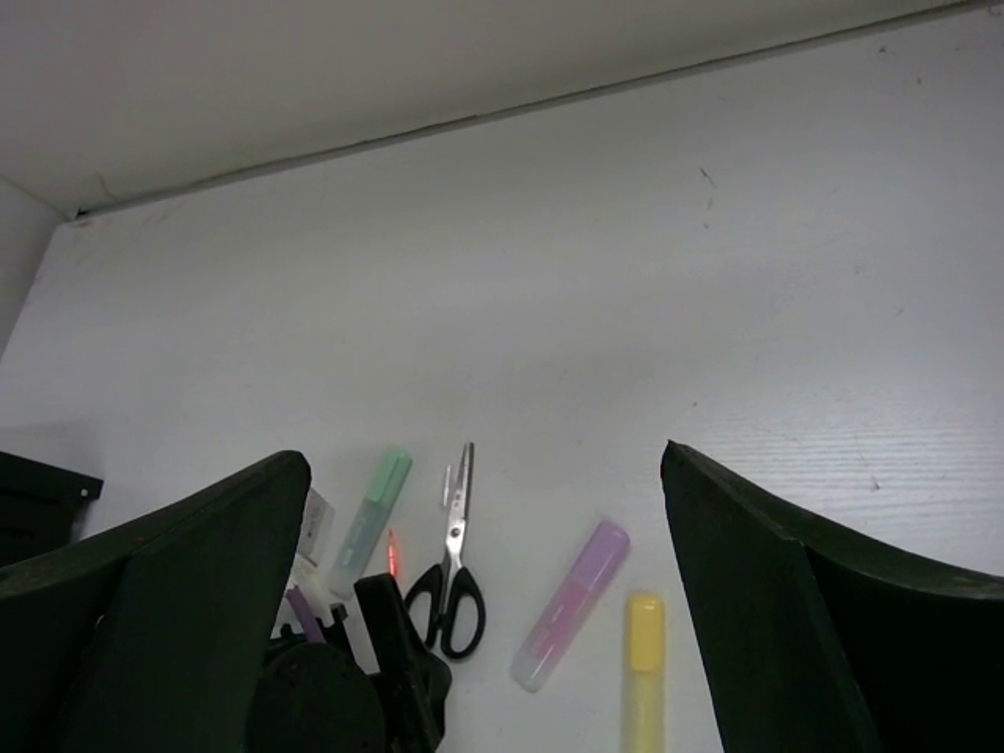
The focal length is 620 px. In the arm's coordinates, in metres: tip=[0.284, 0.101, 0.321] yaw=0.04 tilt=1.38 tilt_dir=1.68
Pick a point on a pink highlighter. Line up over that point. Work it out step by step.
Pink highlighter: at (598, 563)
Spot straight below the gripper: (653, 612)
Error right in the image ≈ -0.032 m
Error up in the image ≈ 0.031 m
Image right, in the arm's axes = (cos(yaw), sin(yaw)) = (cos(0.04), sin(0.04)) = (0.999, 0.040)
Image up, in the arm's axes = (-sin(yaw), cos(yaw)) = (-0.040, 0.999)
Move = error right × image right + error up × image up = -0.032 × (0.999, 0.040) + 0.031 × (-0.040, 0.999) = (-0.033, 0.030) m
Goal = tip + move = (0.284, 0.101) + (-0.033, 0.030) = (0.251, 0.131) m
Length of the move = √((-0.033)² + 0.030²) = 0.045 m
Already lined up (within 0.02 m)? 0.045 ≥ 0.02, so no
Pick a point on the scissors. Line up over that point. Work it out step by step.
Scissors: at (447, 581)
Spot straight below the gripper: (653, 612)
Error right in the image ≈ -0.144 m
Error up in the image ≈ 0.030 m
Image right, in the arm's axes = (cos(yaw), sin(yaw)) = (cos(0.04), sin(0.04)) = (0.999, 0.040)
Image up, in the arm's axes = (-sin(yaw), cos(yaw)) = (-0.040, 0.999)
Move = error right × image right + error up × image up = -0.144 × (0.999, 0.040) + 0.030 × (-0.040, 0.999) = (-0.145, 0.024) m
Goal = tip + move = (0.284, 0.101) + (-0.145, 0.024) = (0.139, 0.125) m
Length of the move = √((-0.145)² + 0.024²) = 0.147 m
Already lined up (within 0.02 m)? 0.147 ≥ 0.02, so no
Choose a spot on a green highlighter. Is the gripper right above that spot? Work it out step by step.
Green highlighter: at (396, 463)
Spot straight below the gripper: (653, 612)
Error right in the image ≈ -0.186 m
Error up in the image ≈ 0.121 m
Image right, in the arm's axes = (cos(yaw), sin(yaw)) = (cos(0.04), sin(0.04)) = (0.999, 0.040)
Image up, in the arm's axes = (-sin(yaw), cos(yaw)) = (-0.040, 0.999)
Move = error right × image right + error up × image up = -0.186 × (0.999, 0.040) + 0.121 × (-0.040, 0.999) = (-0.191, 0.113) m
Goal = tip + move = (0.284, 0.101) + (-0.191, 0.113) = (0.093, 0.214) m
Length of the move = √((-0.191)² + 0.113²) = 0.222 m
Lined up (within 0.02 m)? 0.222 ≥ 0.02, so no
